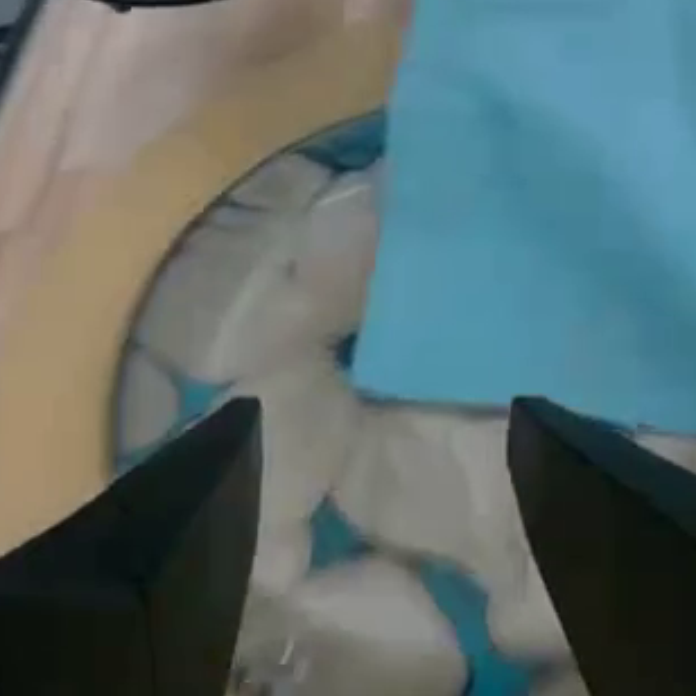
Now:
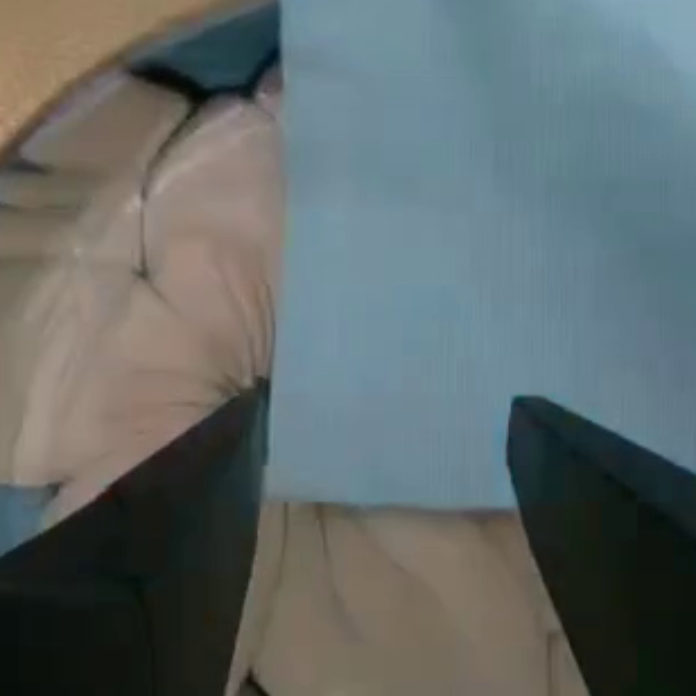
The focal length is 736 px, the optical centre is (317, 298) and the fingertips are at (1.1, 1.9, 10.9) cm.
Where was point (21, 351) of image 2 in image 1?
[215, 306]
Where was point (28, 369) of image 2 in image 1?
[219, 317]
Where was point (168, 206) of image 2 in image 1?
[311, 230]
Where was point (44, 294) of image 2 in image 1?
[232, 276]
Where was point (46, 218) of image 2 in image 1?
[239, 233]
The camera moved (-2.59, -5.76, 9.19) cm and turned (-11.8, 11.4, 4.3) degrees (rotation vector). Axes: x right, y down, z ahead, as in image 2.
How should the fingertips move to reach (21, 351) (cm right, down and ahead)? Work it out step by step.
In image 1: (215, 306)
Lens distortion: small
Without the rotation = (215, 306) rotated by (11.8, -11.4, -4.3) degrees = (51, 163)
Shift in y = 163 − 351 = -188 px
Pixels from centre = 163 − 298 = -135 px
Depth = (focal length × move down − pixels from centre × move ahead) ÷ shift = (736 × (-5.76) − (-135) × 9.19) ÷ (-188) = (-4239.36 − (-1240.65)) ÷ (-188) = -2998.71 ÷ (-188) = 16.0 cm
Right of the camera = (x − centre x) × depth ÷ focal length = (21 − 317) × 16.0 ÷ 736 = -6.4 cm
Down from the camera = (y − centre y) × depth ÷ focal length = (351 − 298) × 16.0 ÷ 736 = 1.2 cm
Offset = (right, down, depth) − fingertips = (-6.4, 1.2, 16.0) − (1.1, 1.9, 10.9) = (-7.5, -0.7, 5.1) cm
Between the fingers? no
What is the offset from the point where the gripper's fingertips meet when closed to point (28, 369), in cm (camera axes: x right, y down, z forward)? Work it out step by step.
In image 1: (219, 317)
Lens distortion: small
Without the rotation = (219, 317) rotated by (11.8, -11.4, -4.3) degrees = (57, 174)
Shift in y = 174 − 369 = -195 px
Pixels from centre = 174 − 298 = -124 px
Depth = (focal length × move down − pixels from centre × move ahead) ÷ shift = (736 × (-5.76) − (-124) × 9.19) ÷ (-195) = (-4239.36 − (-1139.56)) ÷ (-195) = -3099.8 ÷ (-195) = 15.9 cm
Right of the camera = (x − centre x) × depth ÷ focal length = (28 − 317) × 15.9 ÷ 736 = -6.2 cm
Down from the camera = (y − centre y) × depth ÷ focal length = (369 − 298) × 15.9 ÷ 736 = 1.5 cm
Offset = (right, down, depth) − fingertips = (-6.2, 1.5, 15.9) − (1.1, 1.9, 10.9) = (-7.3, -0.4, 5.0) cm
Between the fingers? no
